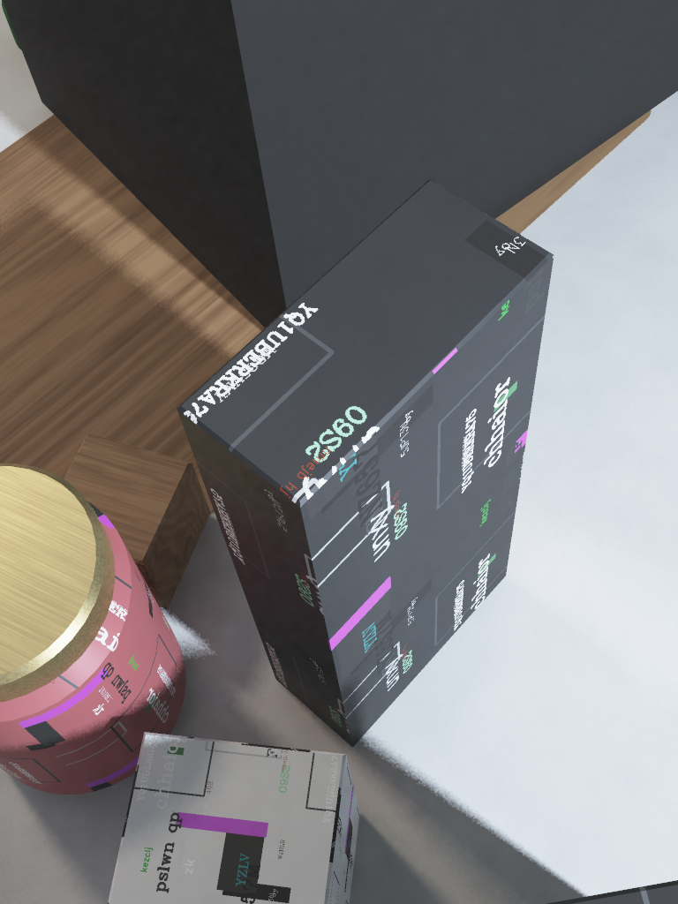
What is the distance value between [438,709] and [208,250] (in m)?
0.21

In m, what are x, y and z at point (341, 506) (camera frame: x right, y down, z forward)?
(0.000, 0.012, 0.240)

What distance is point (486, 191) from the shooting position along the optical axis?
0.47 metres

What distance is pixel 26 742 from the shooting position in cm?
31.7

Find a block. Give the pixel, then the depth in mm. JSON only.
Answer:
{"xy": [145, 506], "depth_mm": 383}

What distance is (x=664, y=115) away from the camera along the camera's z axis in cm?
51.2

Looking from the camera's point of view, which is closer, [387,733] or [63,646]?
[63,646]

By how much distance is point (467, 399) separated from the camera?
0.860ft

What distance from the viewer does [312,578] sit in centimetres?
25.6

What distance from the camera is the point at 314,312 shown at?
0.25m

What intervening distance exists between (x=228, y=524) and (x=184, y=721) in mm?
135

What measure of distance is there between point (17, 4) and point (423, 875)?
15.05 inches

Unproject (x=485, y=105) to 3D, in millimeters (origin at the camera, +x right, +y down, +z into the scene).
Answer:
(55, -130, 423)

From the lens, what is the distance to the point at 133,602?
1.045ft

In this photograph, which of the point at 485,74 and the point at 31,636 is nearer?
the point at 31,636

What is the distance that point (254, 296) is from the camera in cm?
45.2

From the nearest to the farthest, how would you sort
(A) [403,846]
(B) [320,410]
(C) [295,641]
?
1. (B) [320,410]
2. (C) [295,641]
3. (A) [403,846]

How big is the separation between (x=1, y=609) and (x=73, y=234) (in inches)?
9.82
